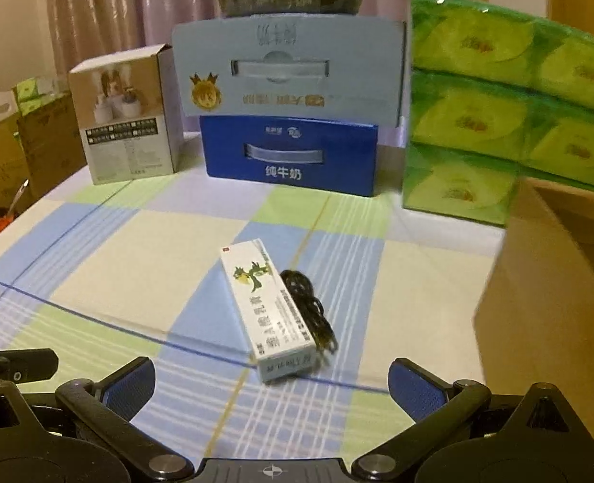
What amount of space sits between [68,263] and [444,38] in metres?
0.455

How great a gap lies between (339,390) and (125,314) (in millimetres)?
185

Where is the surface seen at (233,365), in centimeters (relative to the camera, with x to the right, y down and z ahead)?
(-4.4, 8.6, 23.7)

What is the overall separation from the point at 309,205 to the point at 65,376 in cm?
30.9

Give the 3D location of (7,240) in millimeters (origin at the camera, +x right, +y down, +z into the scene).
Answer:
(-390, -12, 370)

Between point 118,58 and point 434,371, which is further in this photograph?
point 118,58

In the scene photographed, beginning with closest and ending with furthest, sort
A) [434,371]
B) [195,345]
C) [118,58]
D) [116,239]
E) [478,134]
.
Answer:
1. [434,371]
2. [195,345]
3. [478,134]
4. [116,239]
5. [118,58]

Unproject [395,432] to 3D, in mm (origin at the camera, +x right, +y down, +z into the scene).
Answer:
(63, 116, 192)

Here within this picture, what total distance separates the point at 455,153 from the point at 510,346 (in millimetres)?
235

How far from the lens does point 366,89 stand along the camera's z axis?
362mm

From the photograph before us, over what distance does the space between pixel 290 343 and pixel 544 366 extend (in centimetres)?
15.2

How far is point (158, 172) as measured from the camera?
48.8 centimetres

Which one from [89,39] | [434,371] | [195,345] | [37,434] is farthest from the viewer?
[89,39]

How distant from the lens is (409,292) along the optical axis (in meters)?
0.295

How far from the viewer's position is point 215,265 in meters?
0.325

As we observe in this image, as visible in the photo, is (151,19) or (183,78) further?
(151,19)

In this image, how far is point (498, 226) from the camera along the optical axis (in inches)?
15.00

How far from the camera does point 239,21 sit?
349mm

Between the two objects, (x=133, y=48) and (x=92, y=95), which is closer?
(x=92, y=95)

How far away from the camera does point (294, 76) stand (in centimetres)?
37.4

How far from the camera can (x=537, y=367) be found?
14.6 centimetres

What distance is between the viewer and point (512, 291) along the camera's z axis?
0.637 feet

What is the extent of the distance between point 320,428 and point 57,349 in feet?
0.716
